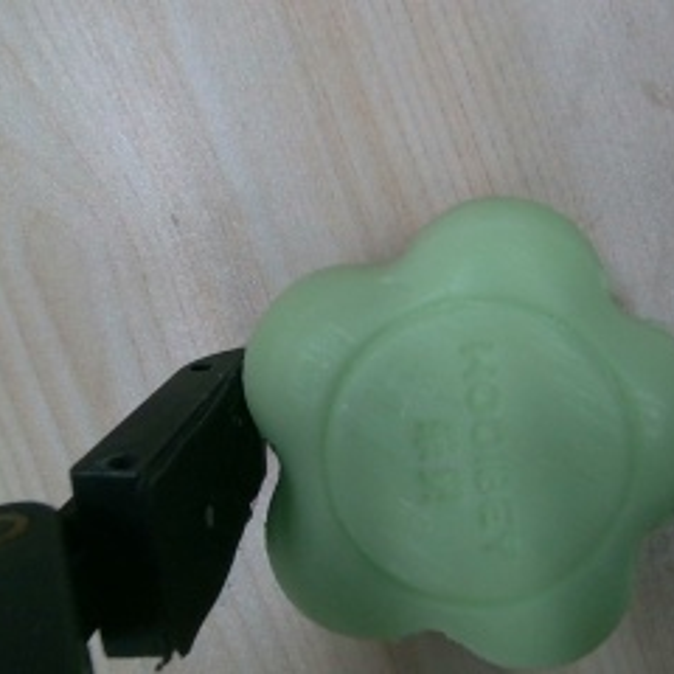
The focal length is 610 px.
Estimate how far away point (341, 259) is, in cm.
10.9
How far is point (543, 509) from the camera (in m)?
0.075
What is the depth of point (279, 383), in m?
0.077
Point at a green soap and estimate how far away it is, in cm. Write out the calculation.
Position in the image: (484, 414)
Opposite edges: (310, 277), (619, 618)
Apparent size = √((619 − 310)² + (618 − 277)²) = 460 px
Physical size ≈ 6.0 cm
Depth = focal length × physical size ÷ apparent size = 610 × 6.0 ÷ 460 = 8.0 cm
